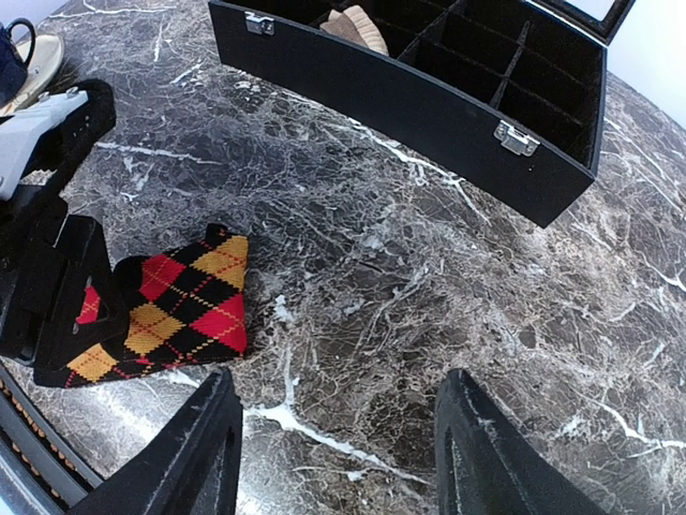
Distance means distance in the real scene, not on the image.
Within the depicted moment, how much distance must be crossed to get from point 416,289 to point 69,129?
0.755ft

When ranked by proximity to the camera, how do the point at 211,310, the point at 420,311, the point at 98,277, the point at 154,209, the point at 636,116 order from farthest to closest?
the point at 636,116 → the point at 154,209 → the point at 420,311 → the point at 211,310 → the point at 98,277

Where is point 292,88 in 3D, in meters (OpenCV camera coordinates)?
(-0.037, -0.157, 0.314)

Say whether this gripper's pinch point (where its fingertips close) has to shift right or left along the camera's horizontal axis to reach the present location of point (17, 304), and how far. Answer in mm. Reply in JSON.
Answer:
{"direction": "left", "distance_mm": 110}

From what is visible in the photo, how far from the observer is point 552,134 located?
277 mm

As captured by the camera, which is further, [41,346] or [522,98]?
[522,98]

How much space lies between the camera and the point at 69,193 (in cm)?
26.7

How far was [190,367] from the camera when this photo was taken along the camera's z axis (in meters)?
0.219

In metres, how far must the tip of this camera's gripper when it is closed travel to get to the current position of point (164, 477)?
0.045

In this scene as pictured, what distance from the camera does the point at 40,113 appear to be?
0.123m

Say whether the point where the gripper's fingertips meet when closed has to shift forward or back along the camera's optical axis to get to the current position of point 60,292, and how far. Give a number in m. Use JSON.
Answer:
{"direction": "forward", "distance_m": 0.038}

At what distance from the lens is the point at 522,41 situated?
11.66 inches

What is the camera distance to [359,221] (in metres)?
0.266

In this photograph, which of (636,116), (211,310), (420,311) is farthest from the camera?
(636,116)

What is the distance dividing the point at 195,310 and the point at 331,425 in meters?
0.107

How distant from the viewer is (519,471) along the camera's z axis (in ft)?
0.141

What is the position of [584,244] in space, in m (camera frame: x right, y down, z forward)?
(0.221, -0.013, 0.270)

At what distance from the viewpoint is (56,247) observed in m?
0.123

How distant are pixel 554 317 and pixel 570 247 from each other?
0.224 ft

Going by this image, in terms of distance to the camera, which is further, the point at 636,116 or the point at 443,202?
the point at 636,116

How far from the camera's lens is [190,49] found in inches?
13.55

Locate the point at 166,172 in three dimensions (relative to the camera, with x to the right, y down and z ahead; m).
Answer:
(-0.137, -0.071, 0.277)

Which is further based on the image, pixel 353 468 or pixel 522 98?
pixel 522 98

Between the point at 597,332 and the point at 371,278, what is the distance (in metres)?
0.193

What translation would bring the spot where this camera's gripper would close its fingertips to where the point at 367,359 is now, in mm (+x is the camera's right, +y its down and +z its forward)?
(21, 35, 147)

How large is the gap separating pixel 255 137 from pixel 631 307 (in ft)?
1.191

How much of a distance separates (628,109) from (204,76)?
537mm
